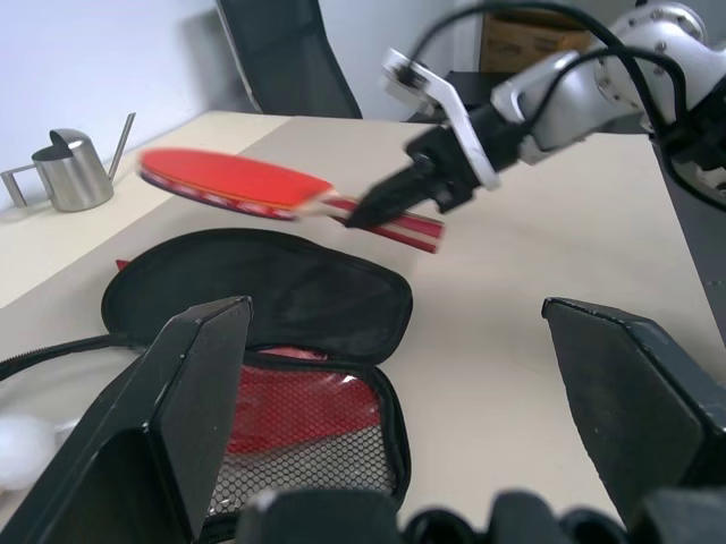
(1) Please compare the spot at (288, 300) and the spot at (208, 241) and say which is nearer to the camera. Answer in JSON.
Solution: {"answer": "spot at (288, 300)"}
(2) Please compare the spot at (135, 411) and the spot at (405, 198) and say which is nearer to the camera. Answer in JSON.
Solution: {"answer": "spot at (135, 411)"}
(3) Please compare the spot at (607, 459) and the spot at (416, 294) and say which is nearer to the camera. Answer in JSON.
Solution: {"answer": "spot at (607, 459)"}
